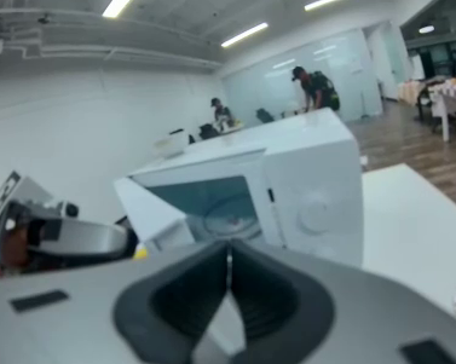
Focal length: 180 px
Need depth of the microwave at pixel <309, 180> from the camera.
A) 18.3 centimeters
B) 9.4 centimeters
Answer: A) 18.3 centimeters
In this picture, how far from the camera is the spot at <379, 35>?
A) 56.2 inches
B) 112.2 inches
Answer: B) 112.2 inches
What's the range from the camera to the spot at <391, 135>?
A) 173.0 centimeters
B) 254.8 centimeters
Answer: B) 254.8 centimeters
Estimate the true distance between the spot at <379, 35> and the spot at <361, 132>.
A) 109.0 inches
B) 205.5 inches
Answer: A) 109.0 inches
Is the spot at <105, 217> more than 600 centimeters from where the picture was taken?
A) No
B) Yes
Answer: A) No
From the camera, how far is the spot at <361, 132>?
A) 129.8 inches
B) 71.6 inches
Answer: A) 129.8 inches
